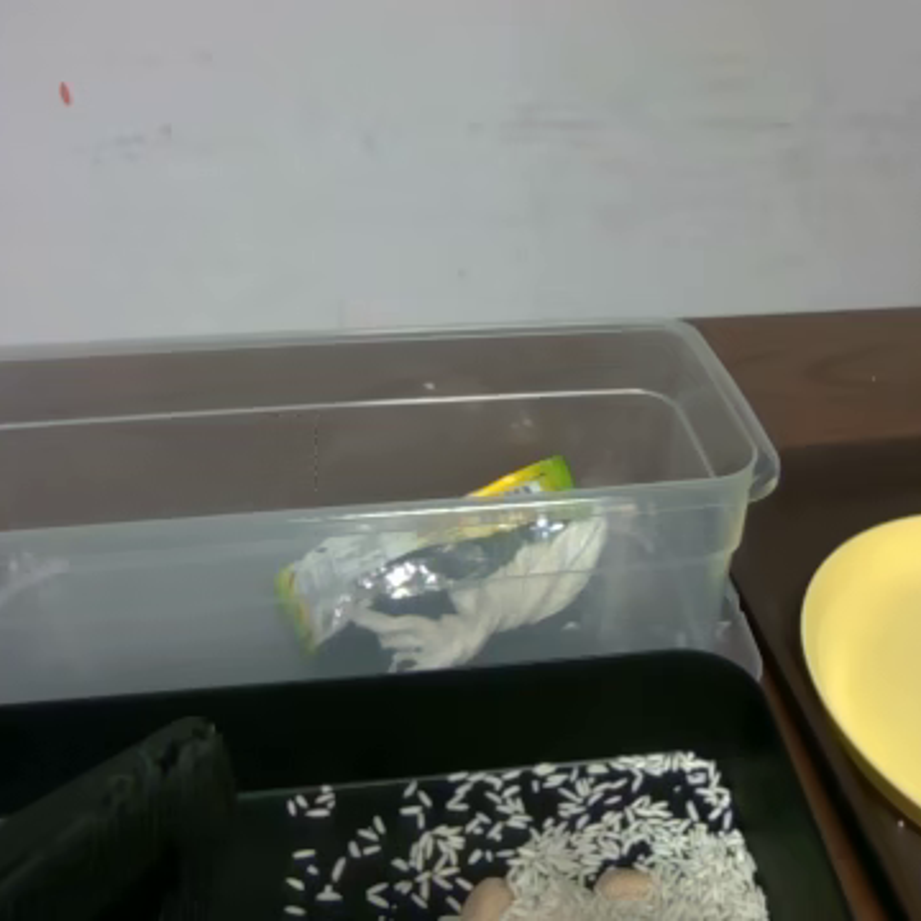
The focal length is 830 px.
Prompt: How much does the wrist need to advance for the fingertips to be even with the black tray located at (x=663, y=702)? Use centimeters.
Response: Roughly 14.1 centimeters.

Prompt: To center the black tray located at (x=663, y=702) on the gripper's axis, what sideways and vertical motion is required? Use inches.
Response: The in-plane displacement from the gripper axis to the black tray located at (x=663, y=702) amounts to 1.0 inches to the right and 4.7 inches down.

